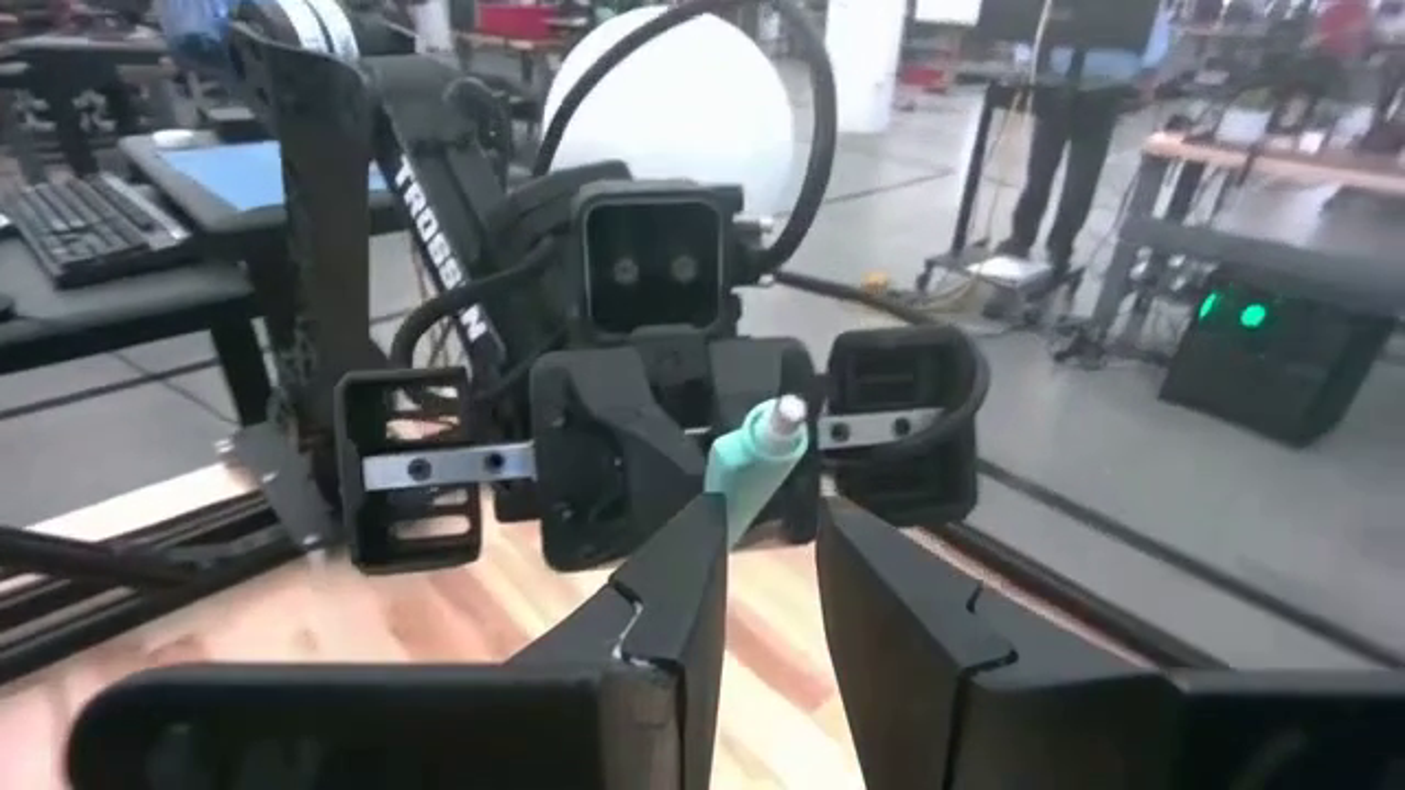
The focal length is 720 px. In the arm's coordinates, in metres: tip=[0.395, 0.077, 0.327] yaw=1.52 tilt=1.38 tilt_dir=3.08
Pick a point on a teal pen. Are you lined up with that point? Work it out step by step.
Teal pen: at (754, 457)
Where the gripper would land if lowered vertically: (774, 519)
Offset right in the image ~ -0.004 m
Offset up in the image ~ 0.003 m
Image right, in the arm's axes = (cos(yaw), sin(yaw)) = (cos(1.52), sin(1.52)) = (0.051, 0.999)
Image up, in the arm's axes = (-sin(yaw), cos(yaw)) = (-0.999, 0.051)
Move = offset right * image right + offset up * image up = -0.004 * (0.051, 0.999) + 0.003 * (-0.999, 0.051) = (-0.003, -0.004) m
New position = tip + move = (0.395, 0.077) + (-0.003, -0.004) = (0.392, 0.073) m
Length of the move = sqrt((-0.003)**2 + (-0.004)**2) = 0.005 m
Lined up (within 0.02 m)? 0.005 < 0.02, so yes
